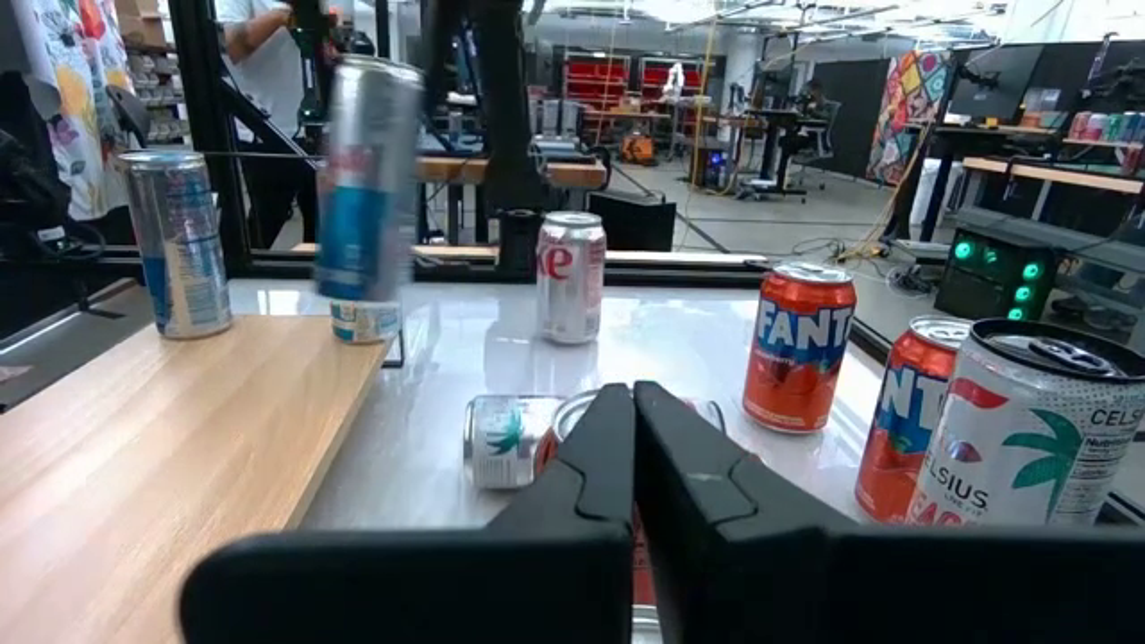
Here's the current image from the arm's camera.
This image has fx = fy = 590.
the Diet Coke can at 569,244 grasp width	62 mm
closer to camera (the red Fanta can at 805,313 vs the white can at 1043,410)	the white can
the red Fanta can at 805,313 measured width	63 mm
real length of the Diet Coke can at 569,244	124 mm
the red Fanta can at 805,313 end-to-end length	125 mm
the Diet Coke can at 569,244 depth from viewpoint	538 mm
